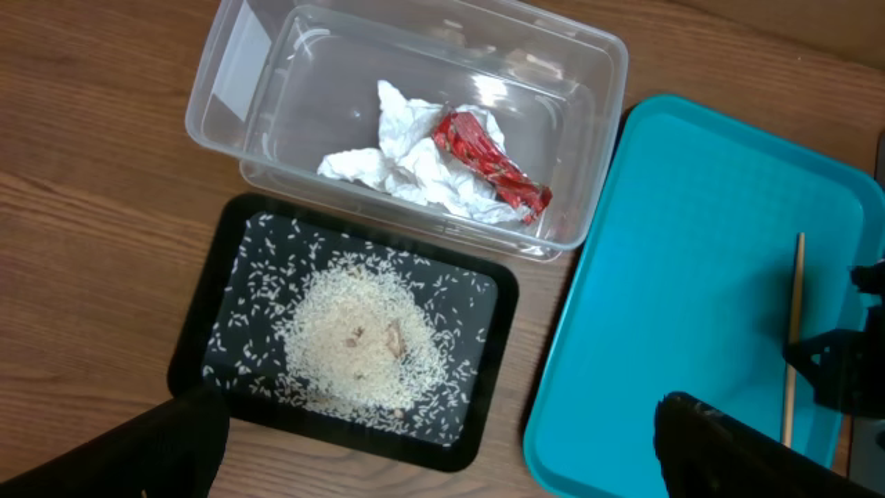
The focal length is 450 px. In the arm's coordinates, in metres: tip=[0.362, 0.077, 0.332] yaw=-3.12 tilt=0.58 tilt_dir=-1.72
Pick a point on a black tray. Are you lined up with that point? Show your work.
Black tray: pixel (472, 291)
Going straight down, the gripper lands at: (403, 324)
Offset right in the picture ≈ 0.066 m
Offset up in the picture ≈ 0.032 m
Picture right, in the arm's axes = (cos(yaw), sin(yaw)) = (cos(-3.12), sin(-3.12)) = (-1.000, -0.022)
Picture up, in the arm's axes = (-sin(yaw), cos(yaw)) = (0.022, -1.000)
Move = offset right × picture right + offset up × picture up = 0.066 × (-1.000, -0.022) + 0.032 × (0.022, -1.000) = (-0.065, -0.033) m
Goal = tip + move = (0.362, 0.077) + (-0.065, -0.033) = (0.297, 0.044) m
Distance to move = √((-0.065)² + (-0.033)²) = 0.073 m
Lined up (within 0.02 m)? 0.073 ≥ 0.02, so no
